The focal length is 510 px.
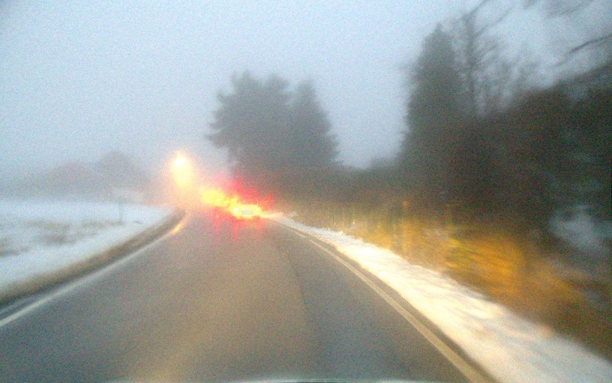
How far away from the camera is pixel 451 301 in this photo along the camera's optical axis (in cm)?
700

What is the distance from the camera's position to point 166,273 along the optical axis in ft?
32.1

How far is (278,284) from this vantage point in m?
8.50

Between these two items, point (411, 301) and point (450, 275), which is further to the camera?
point (450, 275)

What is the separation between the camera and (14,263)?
1038 cm

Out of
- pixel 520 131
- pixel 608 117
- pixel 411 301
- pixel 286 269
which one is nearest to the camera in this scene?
pixel 608 117

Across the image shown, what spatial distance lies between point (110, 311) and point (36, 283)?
2873 mm

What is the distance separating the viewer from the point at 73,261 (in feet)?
35.4

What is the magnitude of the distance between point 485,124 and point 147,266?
281 inches

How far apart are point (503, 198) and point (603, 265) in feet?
10.3

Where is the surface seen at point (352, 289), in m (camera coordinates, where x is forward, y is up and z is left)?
(8.07, -1.50, -0.64)

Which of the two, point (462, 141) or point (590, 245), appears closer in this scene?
point (590, 245)

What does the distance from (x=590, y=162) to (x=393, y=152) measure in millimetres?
8350

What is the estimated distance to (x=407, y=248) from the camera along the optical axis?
12013 millimetres

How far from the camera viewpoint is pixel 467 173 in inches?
339

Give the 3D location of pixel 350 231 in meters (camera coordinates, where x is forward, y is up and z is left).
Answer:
(18.45, -1.47, -1.42)

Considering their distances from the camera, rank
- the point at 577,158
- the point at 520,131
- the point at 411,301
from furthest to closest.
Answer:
1. the point at 411,301
2. the point at 520,131
3. the point at 577,158

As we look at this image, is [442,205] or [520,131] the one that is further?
[442,205]

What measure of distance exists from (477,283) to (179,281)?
4952mm

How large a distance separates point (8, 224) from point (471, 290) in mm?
18474

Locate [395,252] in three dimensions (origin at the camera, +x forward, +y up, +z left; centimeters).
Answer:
(1261, -150, -206)

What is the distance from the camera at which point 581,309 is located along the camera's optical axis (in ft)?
16.8

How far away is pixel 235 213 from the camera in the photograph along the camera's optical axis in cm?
2846
